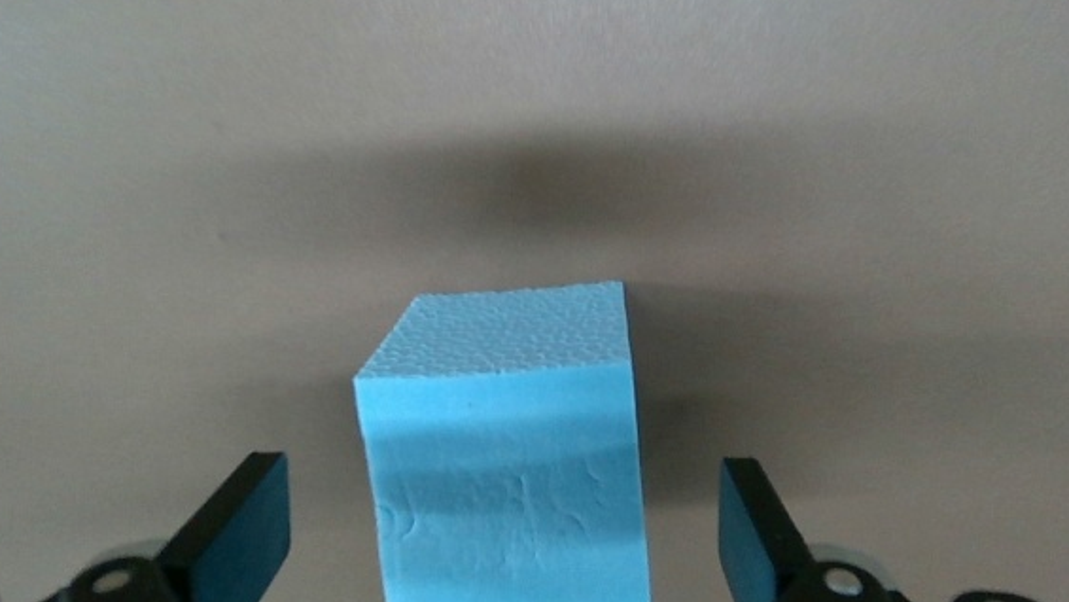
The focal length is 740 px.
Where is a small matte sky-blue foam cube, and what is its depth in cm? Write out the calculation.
Location: (494, 394)
Edges: (369, 470), (635, 448)
Span in the image = √((635 − 369)² + (470 − 448)²) = 267 px
Actual span ≈ 5.6 cm
Distance from the camera = focal length × actual span / span in the image = 740 × 5.6 / 267 = 15.5 cm
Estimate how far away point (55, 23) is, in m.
0.200
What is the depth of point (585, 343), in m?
0.160
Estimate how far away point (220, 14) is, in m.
0.197
